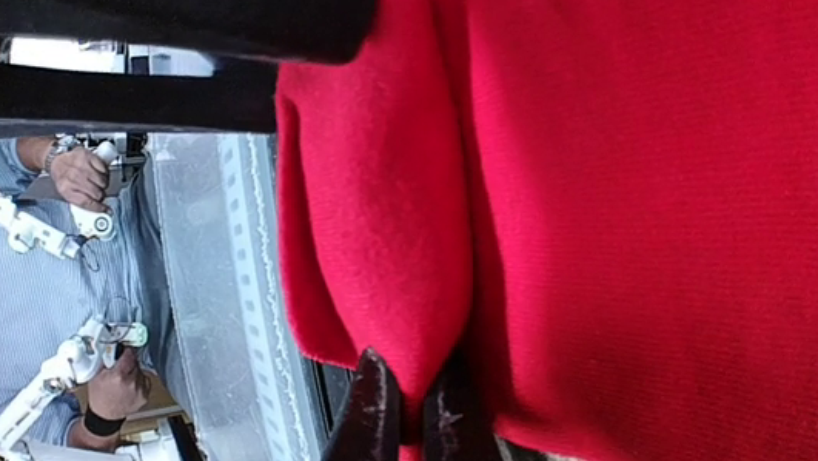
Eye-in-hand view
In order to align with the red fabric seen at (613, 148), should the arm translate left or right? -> For the red fabric seen at (613, 148), it's right.
